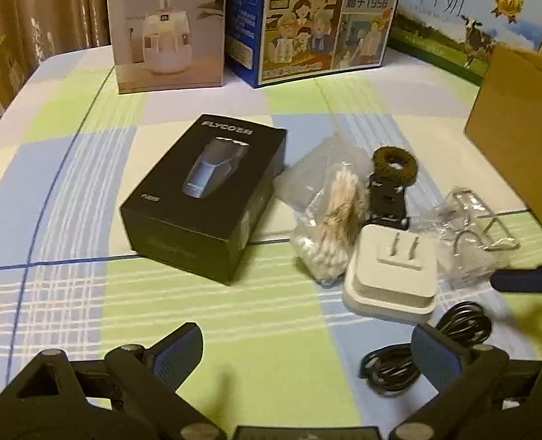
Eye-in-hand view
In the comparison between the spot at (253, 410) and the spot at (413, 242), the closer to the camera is the spot at (253, 410).
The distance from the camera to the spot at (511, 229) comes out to 294 mm.
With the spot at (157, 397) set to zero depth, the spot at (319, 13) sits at 323 mm.
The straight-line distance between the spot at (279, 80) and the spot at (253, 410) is 381 mm.
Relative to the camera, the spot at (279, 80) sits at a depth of 440 mm.
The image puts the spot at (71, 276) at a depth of 238 mm.
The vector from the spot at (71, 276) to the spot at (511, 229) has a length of 378 mm.
